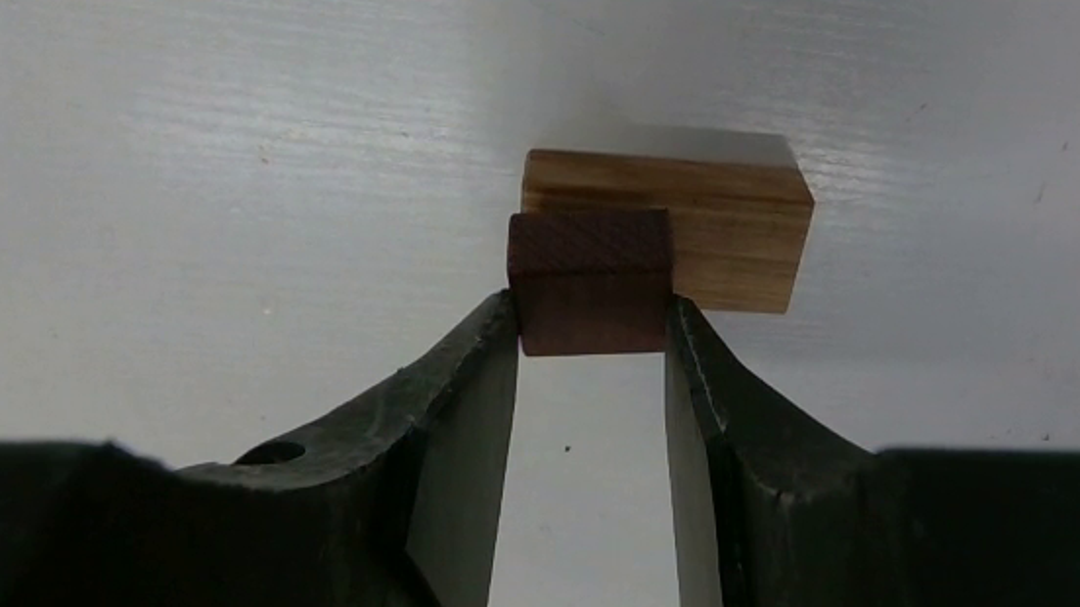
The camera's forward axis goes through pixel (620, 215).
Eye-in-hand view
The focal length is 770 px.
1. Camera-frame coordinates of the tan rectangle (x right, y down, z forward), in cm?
(2.5, 0.0, 15.7)
